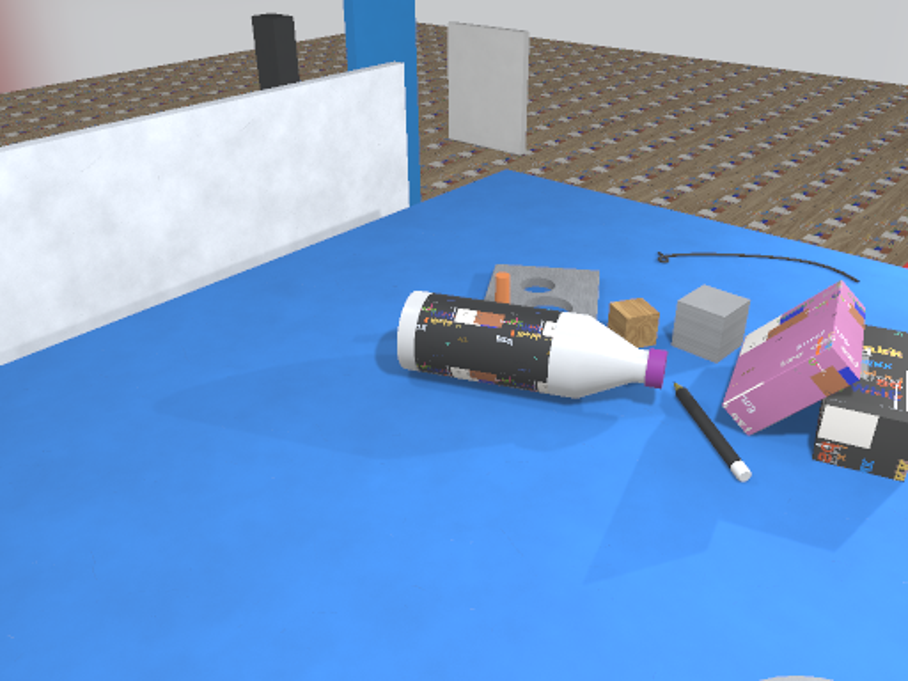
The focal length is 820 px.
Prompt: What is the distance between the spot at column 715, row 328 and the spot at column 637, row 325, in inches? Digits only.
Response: 2.6

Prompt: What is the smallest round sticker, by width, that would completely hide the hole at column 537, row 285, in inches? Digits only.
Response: 1.4

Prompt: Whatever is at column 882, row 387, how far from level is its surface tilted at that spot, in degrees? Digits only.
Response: 0

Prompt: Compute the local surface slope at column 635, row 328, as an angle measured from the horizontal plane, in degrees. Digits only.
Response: 90

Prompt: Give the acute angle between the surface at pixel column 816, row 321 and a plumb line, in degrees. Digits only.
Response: 44

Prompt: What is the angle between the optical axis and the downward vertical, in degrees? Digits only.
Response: 61

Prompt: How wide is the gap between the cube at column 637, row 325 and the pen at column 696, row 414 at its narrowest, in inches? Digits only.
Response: 2.6

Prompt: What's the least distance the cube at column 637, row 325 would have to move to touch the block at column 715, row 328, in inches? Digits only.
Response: 0.5

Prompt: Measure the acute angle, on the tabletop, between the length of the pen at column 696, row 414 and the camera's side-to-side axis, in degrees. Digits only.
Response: 80

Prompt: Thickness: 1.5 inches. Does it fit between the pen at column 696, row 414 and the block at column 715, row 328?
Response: yes

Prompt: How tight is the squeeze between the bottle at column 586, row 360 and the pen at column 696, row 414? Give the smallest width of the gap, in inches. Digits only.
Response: 0.7

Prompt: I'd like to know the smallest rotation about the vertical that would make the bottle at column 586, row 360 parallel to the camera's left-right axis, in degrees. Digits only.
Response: 19

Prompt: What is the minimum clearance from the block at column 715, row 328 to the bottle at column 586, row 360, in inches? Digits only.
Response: 3.0

